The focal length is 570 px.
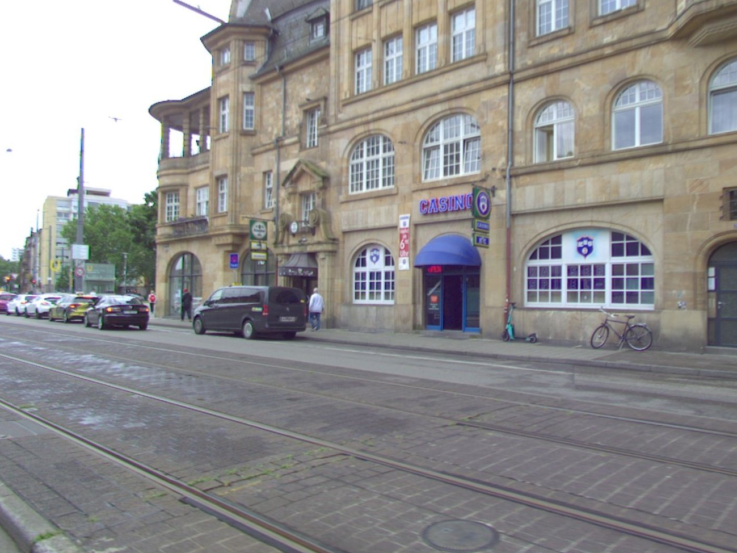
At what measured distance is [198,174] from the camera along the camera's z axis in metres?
33.1

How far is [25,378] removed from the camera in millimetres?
9358

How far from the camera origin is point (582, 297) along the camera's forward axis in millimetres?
16952

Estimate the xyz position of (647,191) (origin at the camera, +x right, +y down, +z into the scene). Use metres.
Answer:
(7.64, -2.26, 14.95)

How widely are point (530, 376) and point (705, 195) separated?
7242 millimetres

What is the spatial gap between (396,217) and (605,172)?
27.1ft

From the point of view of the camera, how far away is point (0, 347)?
1529 centimetres

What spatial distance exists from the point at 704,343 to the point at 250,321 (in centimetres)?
1403

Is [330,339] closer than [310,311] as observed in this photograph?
Yes

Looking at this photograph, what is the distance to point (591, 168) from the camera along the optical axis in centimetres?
1612

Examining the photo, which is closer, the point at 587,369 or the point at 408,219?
the point at 587,369

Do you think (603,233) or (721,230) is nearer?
(721,230)

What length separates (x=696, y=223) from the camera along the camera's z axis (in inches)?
553

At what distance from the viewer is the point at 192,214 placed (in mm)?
33484

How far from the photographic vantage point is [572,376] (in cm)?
1119

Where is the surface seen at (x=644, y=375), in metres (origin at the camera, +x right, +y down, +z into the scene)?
(5.87, 2.04, 11.59)

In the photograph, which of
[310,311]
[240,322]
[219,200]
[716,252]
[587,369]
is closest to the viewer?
[587,369]

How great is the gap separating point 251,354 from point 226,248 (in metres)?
16.1

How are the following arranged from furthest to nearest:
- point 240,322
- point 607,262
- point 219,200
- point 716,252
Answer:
1. point 219,200
2. point 240,322
3. point 607,262
4. point 716,252

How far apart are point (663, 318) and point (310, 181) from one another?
52.4 ft

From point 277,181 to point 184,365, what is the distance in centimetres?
1733

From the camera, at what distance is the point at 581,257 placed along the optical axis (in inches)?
657

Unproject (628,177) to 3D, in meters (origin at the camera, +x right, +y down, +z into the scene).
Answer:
(7.28, -2.68, 15.35)
